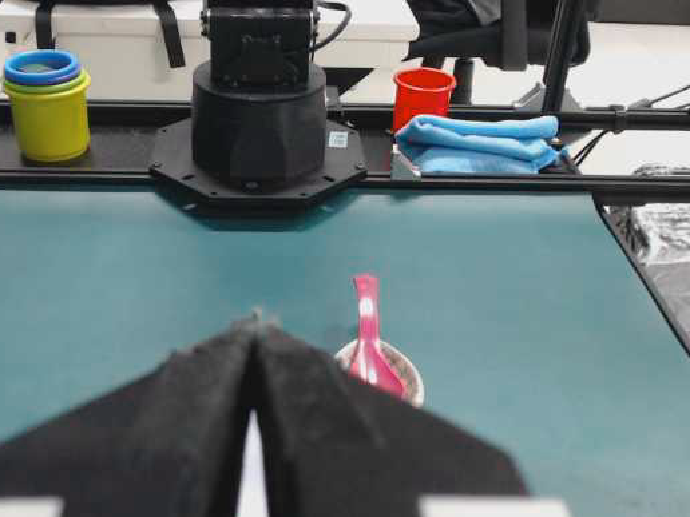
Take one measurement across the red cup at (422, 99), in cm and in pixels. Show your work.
Actual span ≈ 4.5 cm
Edges: (393, 99), (449, 100)
Apparent span = √((449 - 393)² + (100 - 99)²) = 56 px
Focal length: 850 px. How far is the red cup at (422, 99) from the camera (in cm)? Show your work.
Depth = focal length × actual span / apparent span = 850 × 4.5 / 56 = 68.3 cm
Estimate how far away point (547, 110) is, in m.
0.714
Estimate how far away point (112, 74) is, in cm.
102.8
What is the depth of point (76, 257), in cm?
55.1
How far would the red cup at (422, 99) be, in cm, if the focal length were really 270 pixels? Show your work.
Depth = focal length × actual span / apparent span = 270 × 4.5 / 56 = 21.7 cm
